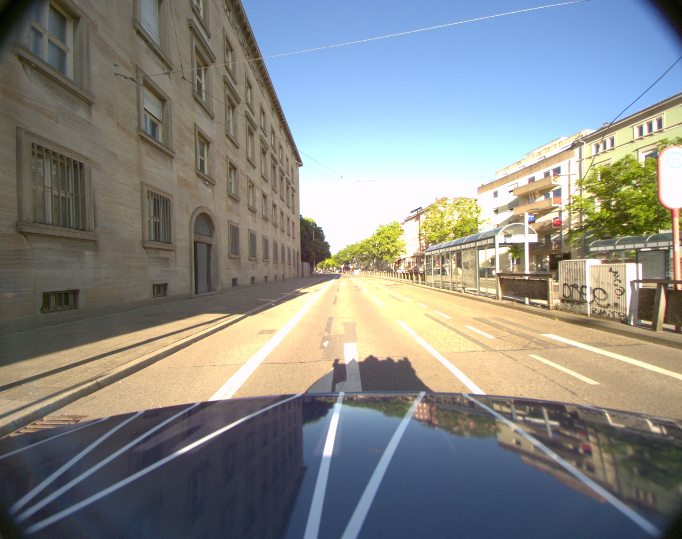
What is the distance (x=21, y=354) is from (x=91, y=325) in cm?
240

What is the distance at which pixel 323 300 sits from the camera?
12826 millimetres

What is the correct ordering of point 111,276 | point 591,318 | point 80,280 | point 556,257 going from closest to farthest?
point 591,318 → point 80,280 → point 111,276 → point 556,257

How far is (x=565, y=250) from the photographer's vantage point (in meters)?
29.8

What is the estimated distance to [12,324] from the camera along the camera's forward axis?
5376mm

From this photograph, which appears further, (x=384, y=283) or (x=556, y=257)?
(x=556, y=257)

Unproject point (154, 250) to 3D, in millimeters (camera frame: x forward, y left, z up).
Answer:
(9346, 7327, 860)

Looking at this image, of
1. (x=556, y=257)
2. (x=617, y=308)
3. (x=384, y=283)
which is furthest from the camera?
(x=556, y=257)

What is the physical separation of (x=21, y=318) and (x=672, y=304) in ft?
45.0

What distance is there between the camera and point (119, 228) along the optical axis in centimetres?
800

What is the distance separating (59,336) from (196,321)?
2.88m

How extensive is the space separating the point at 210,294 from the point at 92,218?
267 inches

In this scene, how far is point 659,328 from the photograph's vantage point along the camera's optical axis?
4.65m

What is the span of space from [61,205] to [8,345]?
12.8ft

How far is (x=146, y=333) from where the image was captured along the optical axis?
624 cm

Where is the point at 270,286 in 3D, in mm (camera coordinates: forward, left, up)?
(21406, 6444, -1279)

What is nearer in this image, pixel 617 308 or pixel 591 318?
pixel 617 308

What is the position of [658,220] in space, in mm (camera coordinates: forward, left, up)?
(19979, -26396, 4301)

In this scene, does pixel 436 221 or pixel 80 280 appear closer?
pixel 80 280

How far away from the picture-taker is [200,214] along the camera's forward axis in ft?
41.6

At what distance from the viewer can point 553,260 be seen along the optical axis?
34377 mm

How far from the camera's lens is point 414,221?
6493 cm

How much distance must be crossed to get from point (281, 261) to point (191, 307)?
18.5 m
